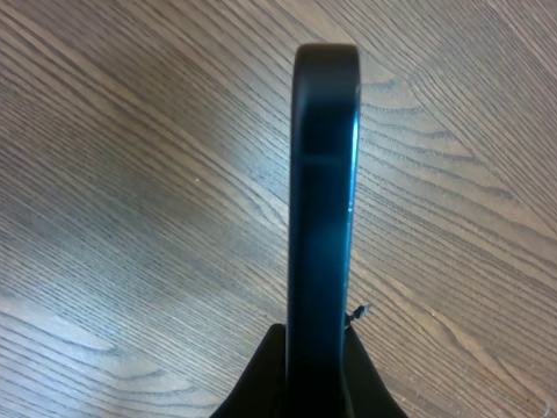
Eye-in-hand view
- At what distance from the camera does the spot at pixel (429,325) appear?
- Roughly 329 millimeters.
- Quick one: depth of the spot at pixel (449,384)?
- That's 348 millimeters.
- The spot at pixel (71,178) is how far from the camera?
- The camera is 256 millimeters from the spot at pixel (71,178).
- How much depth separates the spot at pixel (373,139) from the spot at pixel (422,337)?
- Around 48 millimeters, I think.
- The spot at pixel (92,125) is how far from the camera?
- The spot at pixel (92,125) sits about 250 millimeters away.
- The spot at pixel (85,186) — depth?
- It's 258 millimeters away.
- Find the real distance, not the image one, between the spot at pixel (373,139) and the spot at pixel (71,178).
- The distance is about 213 millimeters.
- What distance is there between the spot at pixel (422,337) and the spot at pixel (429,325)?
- Roughly 12 millimeters in a straight line.
